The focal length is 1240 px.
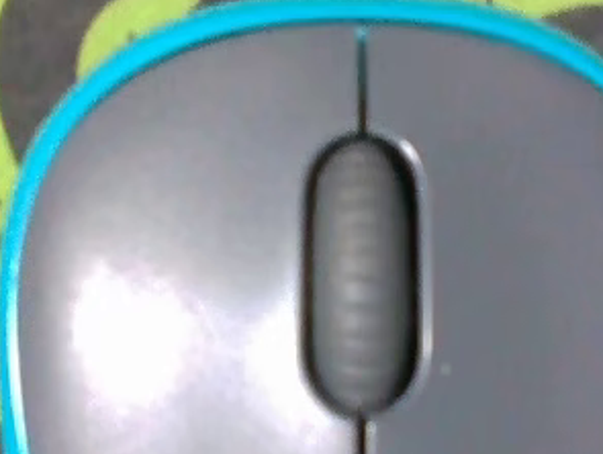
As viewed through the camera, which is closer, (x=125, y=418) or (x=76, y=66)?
(x=125, y=418)

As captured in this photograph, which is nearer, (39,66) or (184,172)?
(184,172)

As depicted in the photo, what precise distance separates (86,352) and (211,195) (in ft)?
0.050

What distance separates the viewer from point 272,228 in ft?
0.308

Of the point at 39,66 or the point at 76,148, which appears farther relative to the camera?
the point at 39,66

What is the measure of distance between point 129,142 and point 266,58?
0.013 m

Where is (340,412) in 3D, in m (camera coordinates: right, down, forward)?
(0.003, 0.014, 0.091)

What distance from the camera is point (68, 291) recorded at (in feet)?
0.314

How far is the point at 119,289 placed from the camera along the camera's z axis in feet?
0.311

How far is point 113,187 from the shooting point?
9.7 centimetres

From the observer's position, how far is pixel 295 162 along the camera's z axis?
95 mm

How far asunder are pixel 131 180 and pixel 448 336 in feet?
0.089

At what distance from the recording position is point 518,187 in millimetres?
97

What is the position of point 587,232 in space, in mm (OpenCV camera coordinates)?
(22, 0, 97)

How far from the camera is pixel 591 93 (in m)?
0.101

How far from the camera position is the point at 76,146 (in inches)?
3.93

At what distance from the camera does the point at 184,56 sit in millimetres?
100

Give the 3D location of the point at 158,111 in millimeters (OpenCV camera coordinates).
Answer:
(-11, -9, 99)

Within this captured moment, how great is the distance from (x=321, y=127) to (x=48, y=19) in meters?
0.048

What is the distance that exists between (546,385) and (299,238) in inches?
0.86
